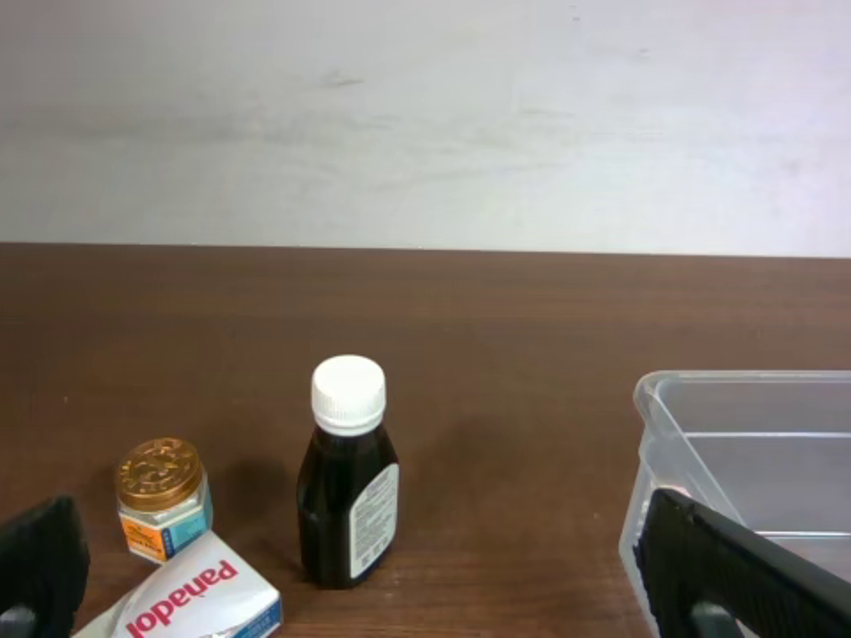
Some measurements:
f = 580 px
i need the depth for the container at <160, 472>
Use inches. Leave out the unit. 10.4
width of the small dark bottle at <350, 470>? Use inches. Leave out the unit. 1.7
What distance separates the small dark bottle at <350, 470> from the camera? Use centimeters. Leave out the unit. 23.6
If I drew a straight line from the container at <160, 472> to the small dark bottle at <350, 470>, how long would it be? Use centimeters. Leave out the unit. 9.3
